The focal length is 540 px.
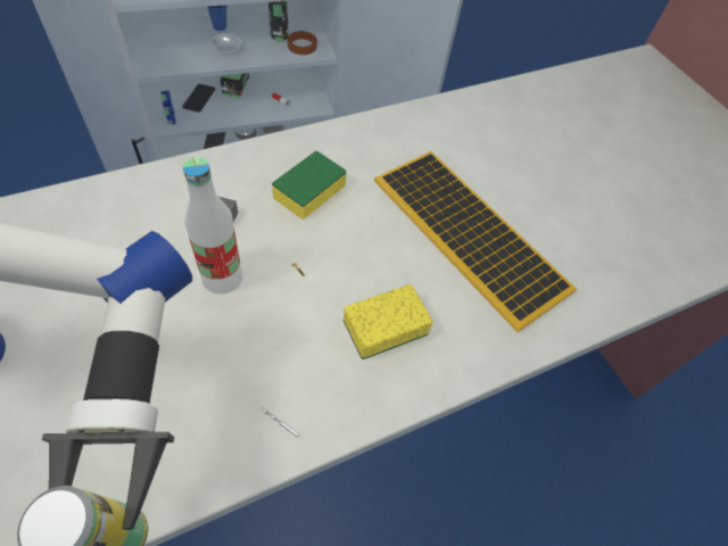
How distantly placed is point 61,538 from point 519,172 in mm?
872

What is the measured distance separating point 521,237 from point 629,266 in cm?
18.6

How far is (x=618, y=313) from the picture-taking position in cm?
83.5

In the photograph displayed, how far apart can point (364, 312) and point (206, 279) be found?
230 millimetres

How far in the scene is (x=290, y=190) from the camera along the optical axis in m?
0.868

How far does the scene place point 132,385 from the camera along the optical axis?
1.597ft

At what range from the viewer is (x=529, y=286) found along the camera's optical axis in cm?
83.2

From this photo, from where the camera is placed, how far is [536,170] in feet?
3.277

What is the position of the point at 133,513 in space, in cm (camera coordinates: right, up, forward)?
(-19.2, -20.1, 44.9)

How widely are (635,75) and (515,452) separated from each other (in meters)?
1.041

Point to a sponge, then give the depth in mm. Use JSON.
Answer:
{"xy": [308, 184], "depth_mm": 878}

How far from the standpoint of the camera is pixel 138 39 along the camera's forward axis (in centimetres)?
173.7

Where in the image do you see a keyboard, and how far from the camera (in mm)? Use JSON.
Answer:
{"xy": [476, 240], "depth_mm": 870}

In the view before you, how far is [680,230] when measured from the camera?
3.100ft

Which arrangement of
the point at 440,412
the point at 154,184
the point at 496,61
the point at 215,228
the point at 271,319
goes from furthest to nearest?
the point at 496,61 > the point at 154,184 > the point at 271,319 > the point at 440,412 > the point at 215,228

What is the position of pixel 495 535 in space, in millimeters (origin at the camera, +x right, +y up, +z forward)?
(350, -699, 1435)

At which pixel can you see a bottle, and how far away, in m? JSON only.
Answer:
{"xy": [211, 231], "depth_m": 0.676}

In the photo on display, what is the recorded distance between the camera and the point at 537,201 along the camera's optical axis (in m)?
0.953

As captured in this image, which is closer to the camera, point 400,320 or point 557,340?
point 400,320
